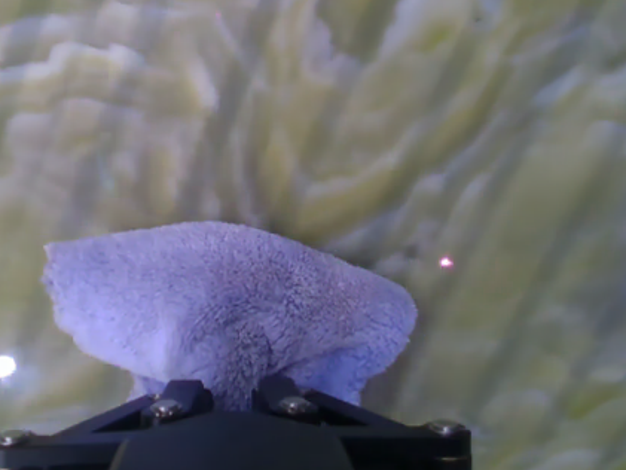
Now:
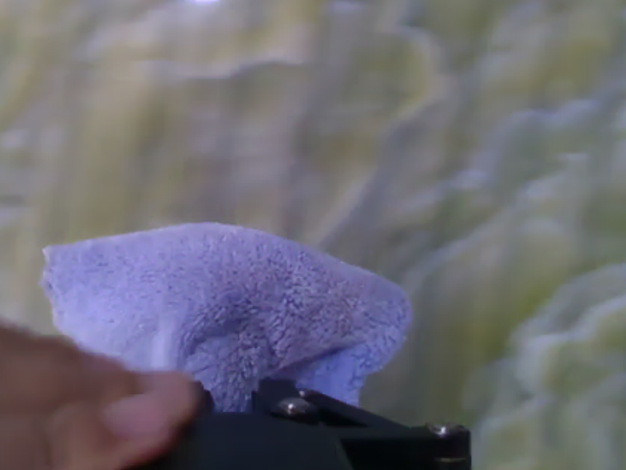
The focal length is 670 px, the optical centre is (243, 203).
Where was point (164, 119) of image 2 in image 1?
[590, 194]
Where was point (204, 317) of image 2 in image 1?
moved
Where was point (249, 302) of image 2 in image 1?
moved
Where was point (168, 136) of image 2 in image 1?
[588, 214]
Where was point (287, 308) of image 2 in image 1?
moved
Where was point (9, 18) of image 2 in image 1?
[460, 36]
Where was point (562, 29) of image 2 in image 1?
out of view
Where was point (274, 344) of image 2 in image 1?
moved
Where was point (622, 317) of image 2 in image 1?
out of view
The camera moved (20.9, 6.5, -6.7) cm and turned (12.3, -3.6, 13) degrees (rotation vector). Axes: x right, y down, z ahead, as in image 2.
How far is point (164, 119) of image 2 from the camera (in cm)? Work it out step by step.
In image 1: (590, 194)
Lens distortion: small
Without the rotation = (590, 194) rotated by (-12.3, 3.6, -13) degrees = (653, 253)
Parallax in x = 653 - 164 = 489 px
Pixels from centre = 653 - 243 = 410 px
Depth = (focal length * move right - pixels from centre * move ahead) / parallax = (670 * 20.9 - 410 * (-6.7)) / 489 = (14003 - (-2747)) / 489 = 16750 / 489 = 34.3 cm
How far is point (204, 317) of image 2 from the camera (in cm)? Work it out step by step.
In image 1: it moved, so can't triangulate
Depth by eye ~ 18.1 cm
